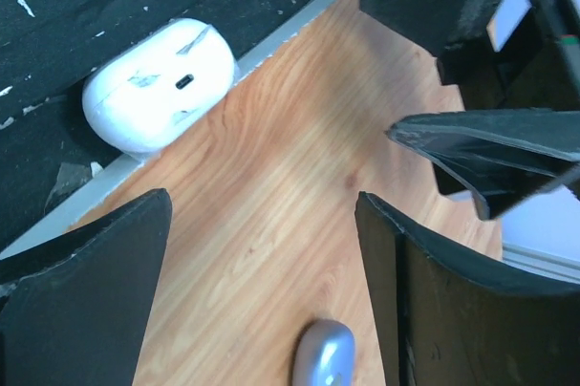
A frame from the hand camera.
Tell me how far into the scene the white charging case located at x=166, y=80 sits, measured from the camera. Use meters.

I'd estimate 0.153 m.

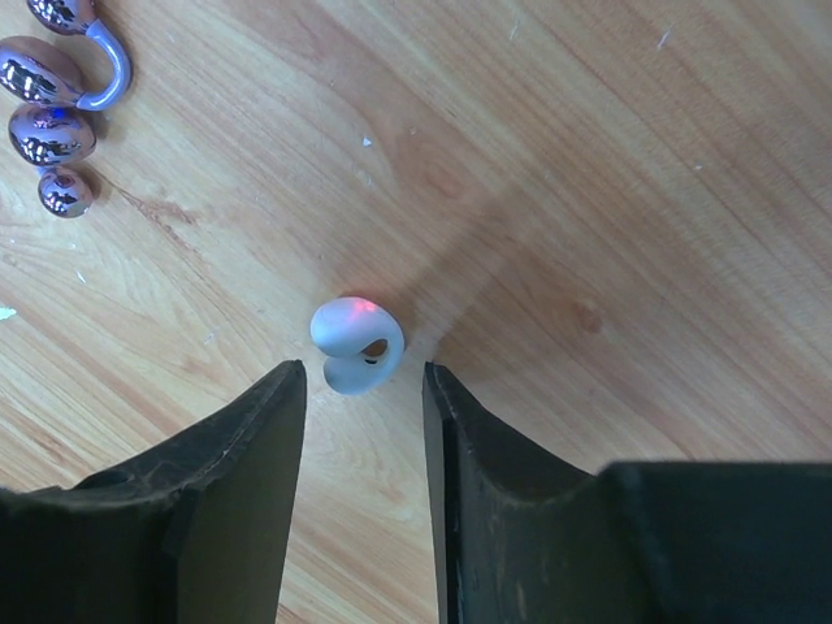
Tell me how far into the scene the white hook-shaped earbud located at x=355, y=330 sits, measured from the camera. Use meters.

I'd estimate 0.143 m.

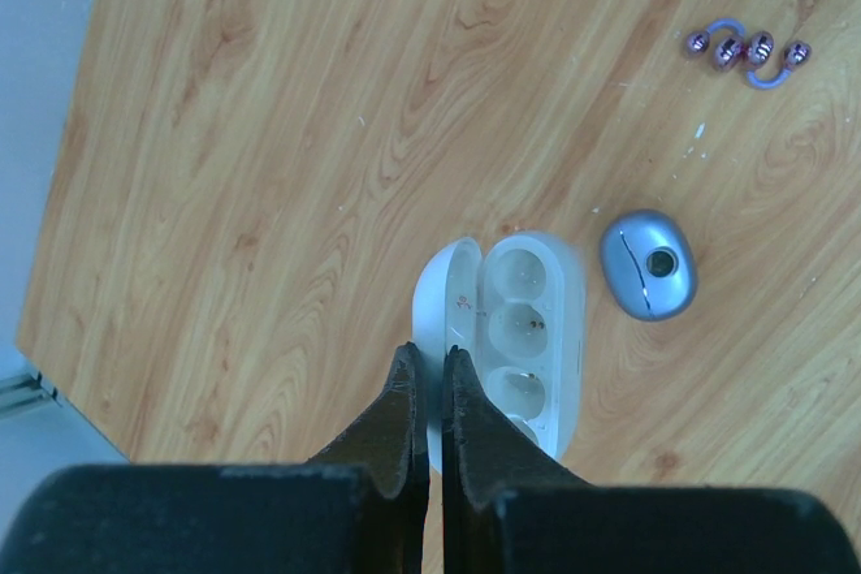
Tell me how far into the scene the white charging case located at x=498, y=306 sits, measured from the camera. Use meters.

I'd estimate 0.152 m.

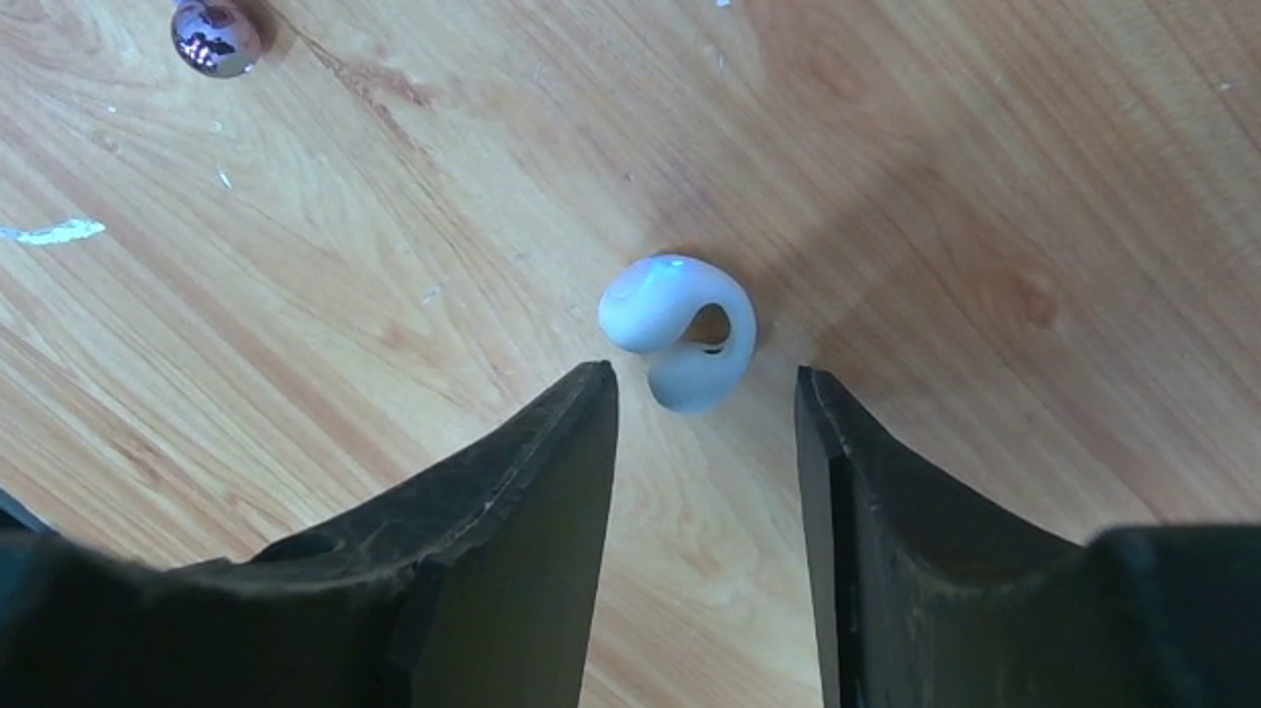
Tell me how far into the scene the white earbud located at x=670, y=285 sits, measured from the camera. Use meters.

I'd estimate 0.138 m.

